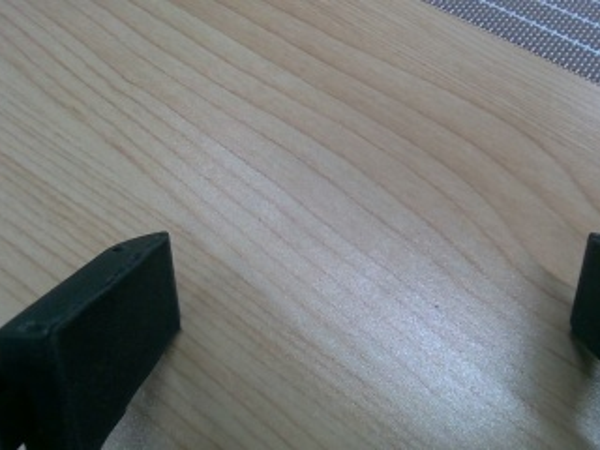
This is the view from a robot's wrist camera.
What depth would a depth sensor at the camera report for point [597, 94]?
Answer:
approx. 11.9 cm
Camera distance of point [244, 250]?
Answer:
approx. 10.6 cm
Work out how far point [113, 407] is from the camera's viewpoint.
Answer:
approx. 7.0 cm
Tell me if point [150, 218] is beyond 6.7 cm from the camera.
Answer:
yes
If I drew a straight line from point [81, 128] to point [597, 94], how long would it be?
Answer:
approx. 16.0 cm
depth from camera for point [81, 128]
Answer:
approx. 12.9 cm
